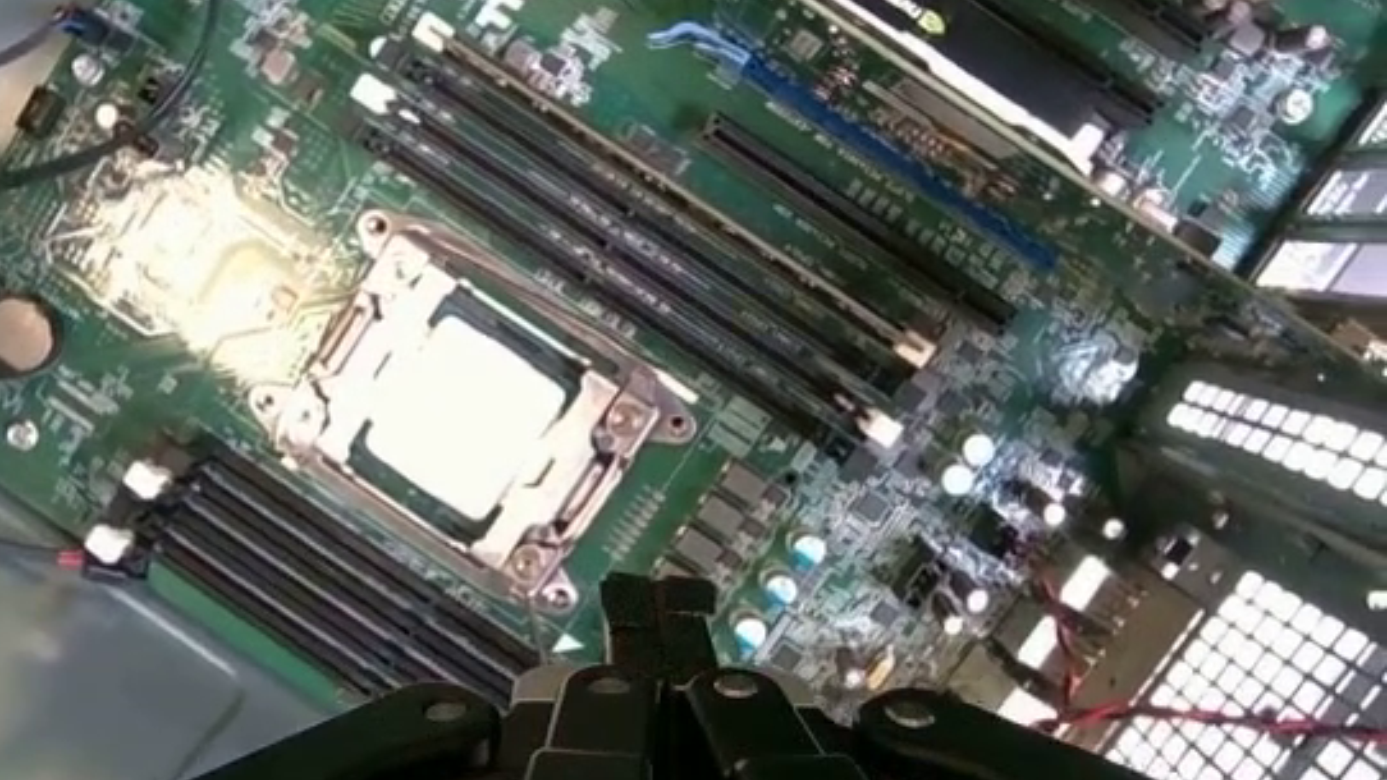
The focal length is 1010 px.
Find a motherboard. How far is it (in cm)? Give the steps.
Location: (748, 101)
Opposite edges: (57, 183), (1283, 201)
Size in pixels = √((1283 − 57)² + (201 − 183)²) = 1226 px
Physical size ≈ 32.1 cm
Depth = focal length × physical size ÷ size in pixels = 1010 × 32.1 ÷ 1226 = 26.4 cm
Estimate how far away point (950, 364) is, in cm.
26.0
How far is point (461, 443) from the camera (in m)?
0.26
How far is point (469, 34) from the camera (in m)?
0.26
